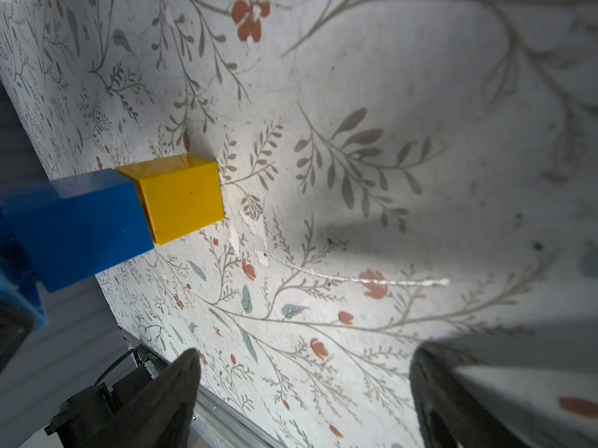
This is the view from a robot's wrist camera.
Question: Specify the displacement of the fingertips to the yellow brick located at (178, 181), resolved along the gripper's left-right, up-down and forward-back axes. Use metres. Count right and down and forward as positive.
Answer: [-0.06, -0.05, 0.05]

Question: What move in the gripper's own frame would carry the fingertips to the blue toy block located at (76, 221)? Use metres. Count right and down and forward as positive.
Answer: [-0.09, -0.04, 0.02]

